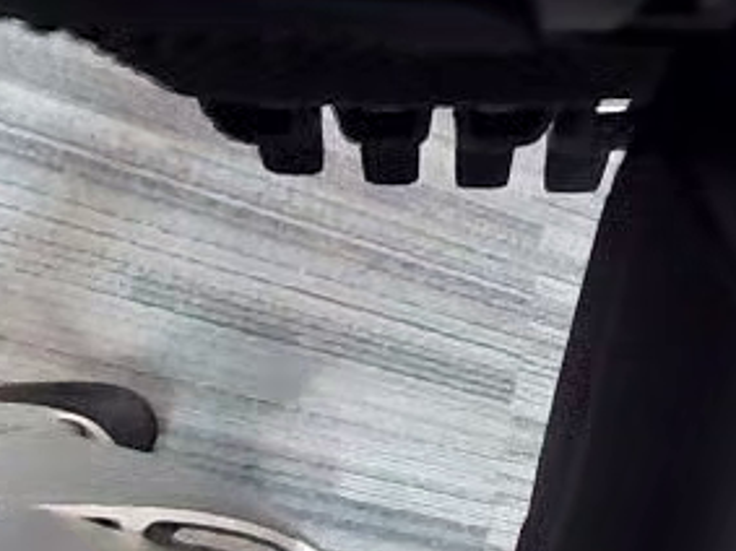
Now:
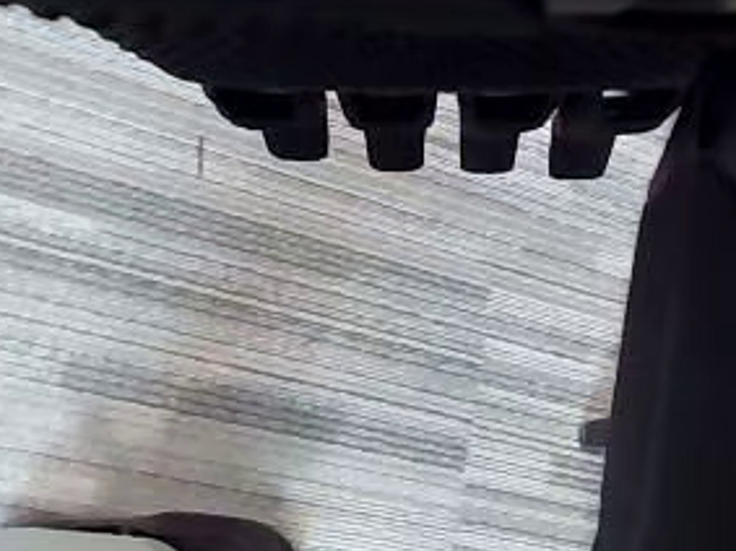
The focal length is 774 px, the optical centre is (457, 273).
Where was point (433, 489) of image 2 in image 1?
[480, 419]
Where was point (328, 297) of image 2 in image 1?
[388, 226]
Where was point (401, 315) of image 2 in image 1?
[458, 248]
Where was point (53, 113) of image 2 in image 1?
hidden
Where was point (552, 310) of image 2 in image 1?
hidden
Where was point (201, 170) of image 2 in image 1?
hidden
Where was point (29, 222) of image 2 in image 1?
[100, 135]
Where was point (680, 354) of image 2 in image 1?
on the gripper
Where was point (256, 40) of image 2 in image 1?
on the gripper
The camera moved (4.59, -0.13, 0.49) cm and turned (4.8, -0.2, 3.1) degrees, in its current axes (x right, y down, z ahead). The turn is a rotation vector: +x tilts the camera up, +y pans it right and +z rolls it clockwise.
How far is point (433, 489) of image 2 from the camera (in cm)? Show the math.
In image 1: (480, 419)
Lens distortion: small
With the camera's turn undone = (480, 419) rotated by (-4.8, 0.2, -3.1) degrees = (493, 486)
Disparity in x = 493 - 433 = 60 px
Pixels from centre = 493 - 457 = 36 px
Depth = (focal length * move right - pixels from centre * move ahead) / disparity = (774 * 4.59 - 36 * 0.49) / 60 = (3552.66 - 17.64) / 60 = 3535.02 / 60 = 58.9 cm
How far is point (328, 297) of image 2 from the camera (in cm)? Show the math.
In image 1: (388, 226)
Lens distortion: small
With the camera's turn undone = (388, 226) rotated by (-4.8, 0.2, -3.1) degrees = (390, 295)
Disparity in x = 390 - 328 = 62 px
Pixels from centre = 390 - 457 = -67 px
Depth = (focal length * move right - pixels from centre * move ahead) / disparity = (774 * 4.59 - (-67) * 0.49) / 62 = (3552.66 - (-32.83)) / 62 = 3585.49 / 62 = 57.8 cm
